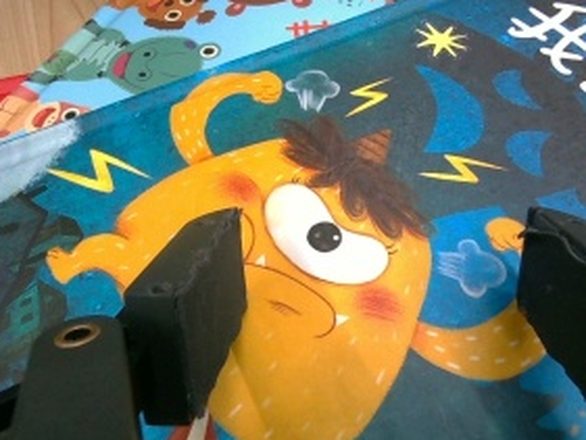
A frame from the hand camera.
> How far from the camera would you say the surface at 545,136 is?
12.2 cm
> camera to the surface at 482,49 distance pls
14.2 cm
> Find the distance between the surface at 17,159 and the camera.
13.7 cm
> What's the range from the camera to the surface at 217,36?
16.9 cm
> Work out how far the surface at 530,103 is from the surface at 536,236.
6.7 cm
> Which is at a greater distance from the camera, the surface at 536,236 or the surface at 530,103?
The surface at 530,103
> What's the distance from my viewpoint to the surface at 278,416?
9.5 cm
